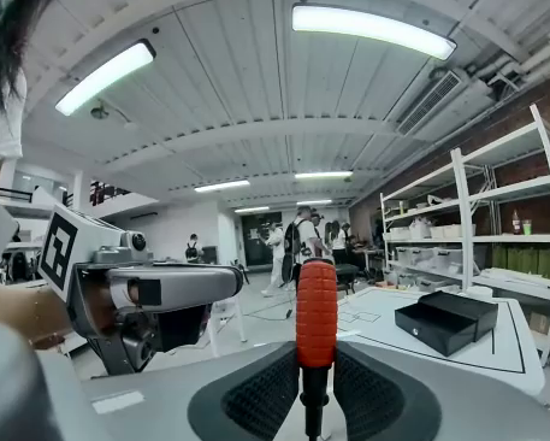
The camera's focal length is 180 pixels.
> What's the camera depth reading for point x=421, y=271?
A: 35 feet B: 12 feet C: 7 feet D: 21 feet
C
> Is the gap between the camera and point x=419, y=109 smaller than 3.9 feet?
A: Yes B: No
B
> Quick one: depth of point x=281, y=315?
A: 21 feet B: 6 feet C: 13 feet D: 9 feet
D
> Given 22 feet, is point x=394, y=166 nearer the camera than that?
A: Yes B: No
A
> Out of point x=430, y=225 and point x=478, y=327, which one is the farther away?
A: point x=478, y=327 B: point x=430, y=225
B
